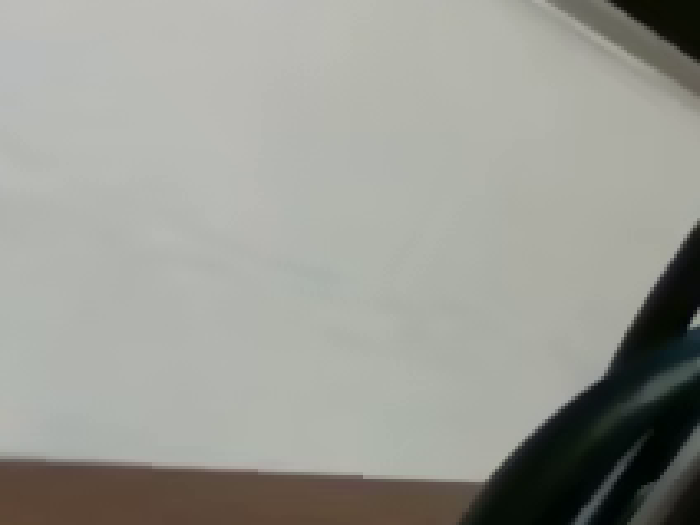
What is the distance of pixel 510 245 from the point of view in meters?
0.749

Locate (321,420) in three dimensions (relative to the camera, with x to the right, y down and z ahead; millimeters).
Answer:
(-18, 110, 740)

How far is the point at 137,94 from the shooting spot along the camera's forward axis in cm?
53.9

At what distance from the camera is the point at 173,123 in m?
0.559

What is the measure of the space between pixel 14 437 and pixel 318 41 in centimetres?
27.2

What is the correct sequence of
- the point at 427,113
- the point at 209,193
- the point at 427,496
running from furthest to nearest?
the point at 427,496 > the point at 427,113 > the point at 209,193

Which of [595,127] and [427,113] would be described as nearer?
[427,113]

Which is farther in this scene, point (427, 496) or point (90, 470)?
point (427, 496)

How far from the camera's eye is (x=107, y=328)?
0.603m

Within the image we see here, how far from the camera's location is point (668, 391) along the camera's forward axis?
0.271ft

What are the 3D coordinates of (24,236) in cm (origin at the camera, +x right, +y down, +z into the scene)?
(-15.6, -1.1, 54.8)

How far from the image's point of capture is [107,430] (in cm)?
64.3

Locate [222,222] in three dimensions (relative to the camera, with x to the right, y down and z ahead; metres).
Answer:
(-0.068, -0.020, 0.607)

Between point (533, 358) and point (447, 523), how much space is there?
0.478 feet

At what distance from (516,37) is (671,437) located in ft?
1.935

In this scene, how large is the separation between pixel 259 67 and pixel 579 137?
256 mm

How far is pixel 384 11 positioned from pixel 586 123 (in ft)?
0.651

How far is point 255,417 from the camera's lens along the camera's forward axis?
70.4cm

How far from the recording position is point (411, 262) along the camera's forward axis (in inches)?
27.69

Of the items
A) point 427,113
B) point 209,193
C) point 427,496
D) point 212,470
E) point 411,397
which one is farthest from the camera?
point 427,496

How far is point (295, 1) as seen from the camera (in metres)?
0.558

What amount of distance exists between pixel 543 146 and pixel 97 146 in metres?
0.302

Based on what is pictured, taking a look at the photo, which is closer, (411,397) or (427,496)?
(411,397)
